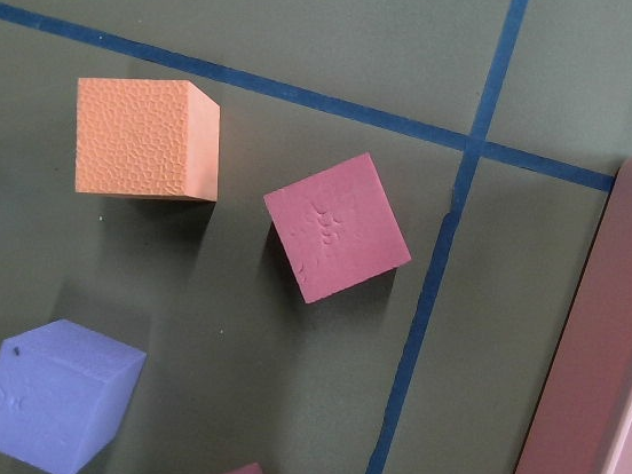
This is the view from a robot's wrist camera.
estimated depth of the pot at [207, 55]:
no pot in this image
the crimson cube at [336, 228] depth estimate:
276 mm
